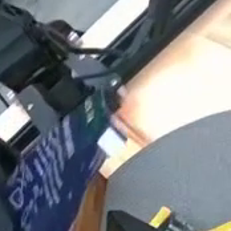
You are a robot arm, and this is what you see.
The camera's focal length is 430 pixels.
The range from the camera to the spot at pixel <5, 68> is 0.51 m.
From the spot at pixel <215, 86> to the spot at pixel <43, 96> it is 0.21 m.
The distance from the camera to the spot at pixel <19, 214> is 0.14 m.
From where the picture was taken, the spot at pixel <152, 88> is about 0.56 m away.
